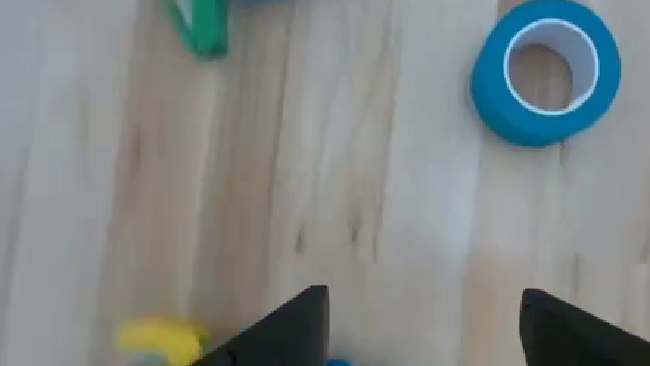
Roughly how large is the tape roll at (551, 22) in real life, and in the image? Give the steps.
True span ≈ 6.4 cm
Opposite edges: (475, 105), (612, 37)
Apparent span = √((612 - 475)² + (105 - 37)²) = 153 px
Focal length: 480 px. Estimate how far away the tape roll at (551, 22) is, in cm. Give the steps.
Depth = focal length · true span / apparent span = 480 · 6.4 / 153 = 20.1 cm
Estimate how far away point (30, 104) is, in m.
0.231
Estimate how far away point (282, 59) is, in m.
0.232
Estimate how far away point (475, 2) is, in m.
0.232
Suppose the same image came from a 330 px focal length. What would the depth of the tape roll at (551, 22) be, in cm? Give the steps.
Depth = focal length · true span / apparent span = 330 · 6.4 / 153 = 13.8 cm
